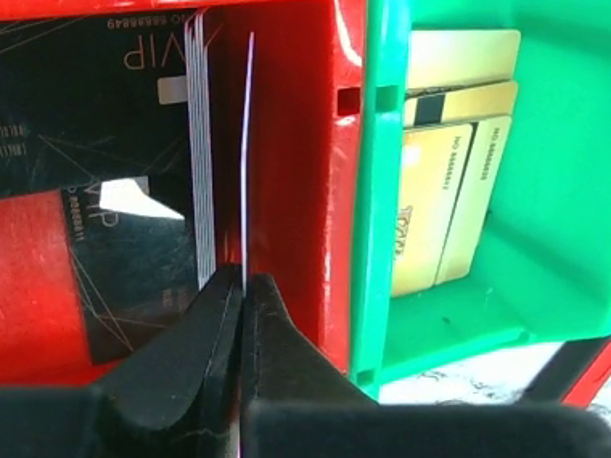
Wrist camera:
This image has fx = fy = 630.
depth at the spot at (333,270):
0.176 m
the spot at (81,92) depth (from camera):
0.184 m
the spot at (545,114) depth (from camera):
0.249 m
